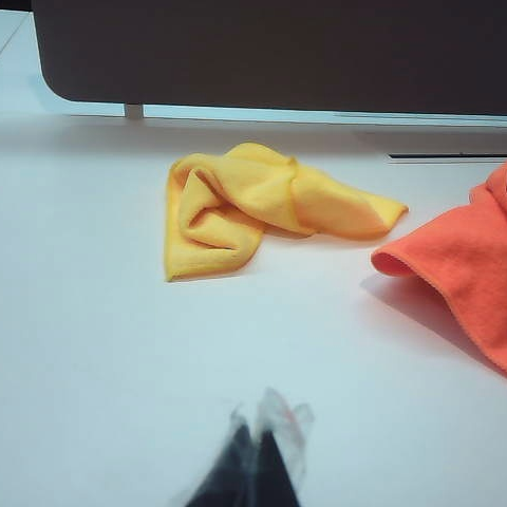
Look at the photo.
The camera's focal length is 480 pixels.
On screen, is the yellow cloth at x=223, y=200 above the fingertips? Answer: Yes.
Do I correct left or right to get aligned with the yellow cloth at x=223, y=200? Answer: Left, that's it.
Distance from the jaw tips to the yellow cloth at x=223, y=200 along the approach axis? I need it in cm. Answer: The yellow cloth at x=223, y=200 is 34.4 centimeters ahead.
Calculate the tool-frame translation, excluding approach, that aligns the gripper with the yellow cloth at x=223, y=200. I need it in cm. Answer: Move the gripper 6.4 centimeters left and 9.0 centimeters down.
